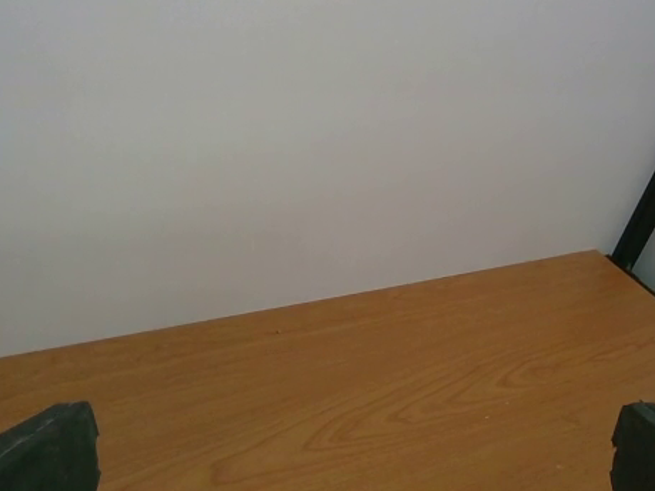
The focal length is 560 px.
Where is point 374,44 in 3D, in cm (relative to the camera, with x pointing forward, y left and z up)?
(53.8, -4.6, 19.5)

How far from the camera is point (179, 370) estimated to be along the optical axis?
0.597 metres

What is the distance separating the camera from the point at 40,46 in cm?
43.5

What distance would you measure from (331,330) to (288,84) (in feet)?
0.969

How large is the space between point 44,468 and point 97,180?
475 millimetres

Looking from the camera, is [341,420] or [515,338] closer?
[341,420]

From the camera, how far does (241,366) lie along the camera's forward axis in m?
0.612

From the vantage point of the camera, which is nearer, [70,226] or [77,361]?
[70,226]

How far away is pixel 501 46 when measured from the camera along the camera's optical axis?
0.596m

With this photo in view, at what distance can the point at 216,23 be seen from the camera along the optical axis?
1.552ft

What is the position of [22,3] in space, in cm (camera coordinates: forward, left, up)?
(41.5, 22.5, 17.9)

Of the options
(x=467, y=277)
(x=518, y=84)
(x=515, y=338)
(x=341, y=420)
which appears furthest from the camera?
(x=467, y=277)

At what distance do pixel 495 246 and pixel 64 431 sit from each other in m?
0.762

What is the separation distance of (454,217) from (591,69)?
247mm

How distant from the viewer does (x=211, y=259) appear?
616 millimetres

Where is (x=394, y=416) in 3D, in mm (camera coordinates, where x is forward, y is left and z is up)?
(579, -70, -177)

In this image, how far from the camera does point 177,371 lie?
1.957ft

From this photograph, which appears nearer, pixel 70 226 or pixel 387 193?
pixel 70 226

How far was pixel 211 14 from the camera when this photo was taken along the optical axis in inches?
18.41

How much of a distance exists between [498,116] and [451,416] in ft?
1.142

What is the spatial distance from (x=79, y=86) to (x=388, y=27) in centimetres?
28.4

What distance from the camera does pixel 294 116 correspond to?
55.2 cm

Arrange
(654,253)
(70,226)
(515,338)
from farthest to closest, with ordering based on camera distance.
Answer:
1. (654,253)
2. (515,338)
3. (70,226)
